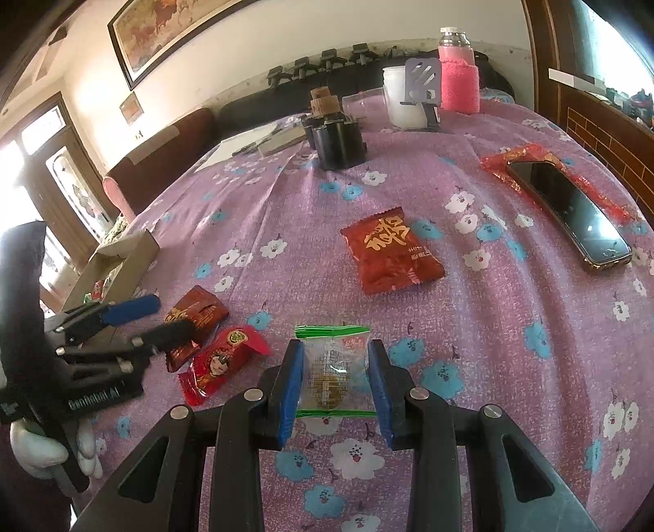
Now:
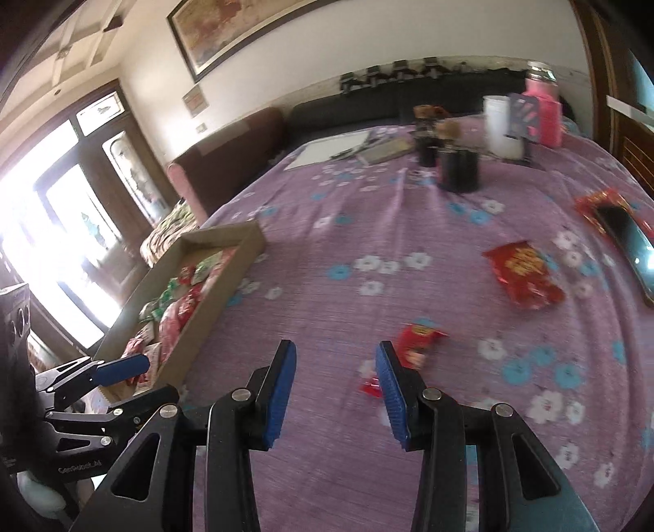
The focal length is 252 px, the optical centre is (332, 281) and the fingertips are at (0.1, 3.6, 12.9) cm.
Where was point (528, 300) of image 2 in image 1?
[385, 280]
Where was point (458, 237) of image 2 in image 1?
[320, 218]
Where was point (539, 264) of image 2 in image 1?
[404, 233]
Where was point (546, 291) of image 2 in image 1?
[412, 267]
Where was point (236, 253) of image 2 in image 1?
[125, 263]
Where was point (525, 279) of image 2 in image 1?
[381, 254]
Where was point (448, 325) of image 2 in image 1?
[285, 318]
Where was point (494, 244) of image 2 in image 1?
[362, 218]
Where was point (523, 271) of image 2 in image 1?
[379, 244]
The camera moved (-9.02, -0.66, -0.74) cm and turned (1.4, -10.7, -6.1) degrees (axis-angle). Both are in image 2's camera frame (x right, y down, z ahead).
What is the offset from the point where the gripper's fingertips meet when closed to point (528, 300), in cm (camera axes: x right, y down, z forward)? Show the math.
Match in image 1: (385, 280)
Lens distortion: too large to triangulate
Estimated depth ≈ 14.8 cm
Right of the camera ≈ 14.7 cm
Down from the camera ≈ 1.4 cm
From the fingertips = (right, down, depth) - fingertips = (14.7, 1.4, 14.8) - (0.1, 3.6, 12.9) = (14.6, -2.2, 1.9) cm
If I closed now, would that point be between the fingertips? no
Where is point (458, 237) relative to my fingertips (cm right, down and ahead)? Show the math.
Match in image 1: (320, 218)
Lens distortion: too large to triangulate
Estimated depth ≈ 23.2 cm
Right of the camera ≈ 12.7 cm
Down from the camera ≈ -4.4 cm
From the fingertips = (right, down, depth) - fingertips = (12.7, -4.4, 23.2) - (0.1, 3.6, 12.9) = (12.6, -8.0, 10.3) cm
If I closed now, would that point be between the fingertips? no
